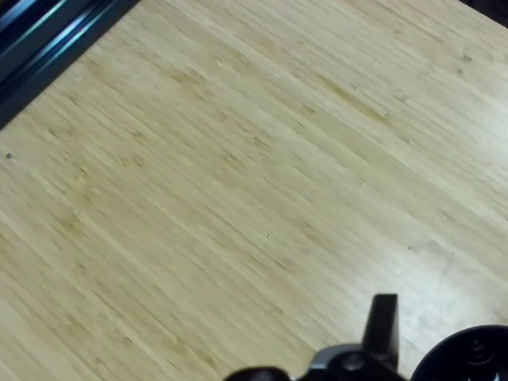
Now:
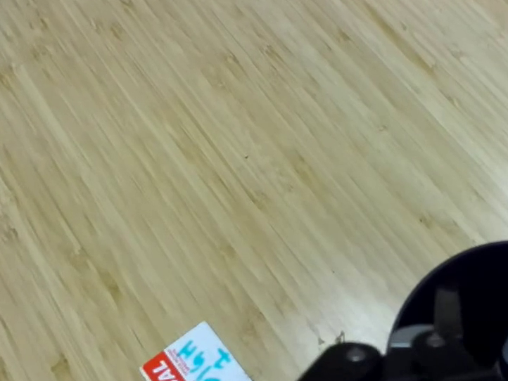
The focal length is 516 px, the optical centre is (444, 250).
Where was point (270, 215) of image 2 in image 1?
[299, 276]
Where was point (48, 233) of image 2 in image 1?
[150, 333]
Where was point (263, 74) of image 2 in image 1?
[258, 163]
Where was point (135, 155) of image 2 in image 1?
[188, 258]
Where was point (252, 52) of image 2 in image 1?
[244, 147]
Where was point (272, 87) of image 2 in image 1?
[268, 172]
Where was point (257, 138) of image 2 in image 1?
[270, 218]
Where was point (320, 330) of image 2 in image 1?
hidden
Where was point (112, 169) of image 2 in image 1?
[176, 273]
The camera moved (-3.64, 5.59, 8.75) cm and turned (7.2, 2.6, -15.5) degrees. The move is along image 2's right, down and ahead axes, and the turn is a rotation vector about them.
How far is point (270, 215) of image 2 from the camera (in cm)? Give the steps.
Match in image 1: (299, 276)
Lens distortion: small
With the camera's turn undone = (299, 276) rotated by (-7.2, -2.6, 15.5) degrees = (262, 298)
Disparity in y = 298 - 215 = 83 px
Pixels from centre = 298 - 250 = 48 px
Depth = (focal length * move down - pixels from centre * move ahead) / disparity = (516 * 5.59 - 48 * 8.75) / 83 = (2884.44 - 420) / 83 = 2464.44 / 83 = 29.7 cm
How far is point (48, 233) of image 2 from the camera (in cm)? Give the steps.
Match in image 1: (150, 333)
Lens distortion: small
With the camera's turn undone = (150, 333) rotated by (-7.2, -2.6, 15.5) degrees = (91, 314)
Disparity in y = 314 - 233 = 81 px
Pixels from centre = 314 - 250 = 64 px
Depth = (focal length * move down - pixels from centre * move ahead) / disparity = (516 * 5.59 - 64 * 8.75) / 81 = (2884.44 - 560) / 81 = 2324.44 / 81 = 28.7 cm
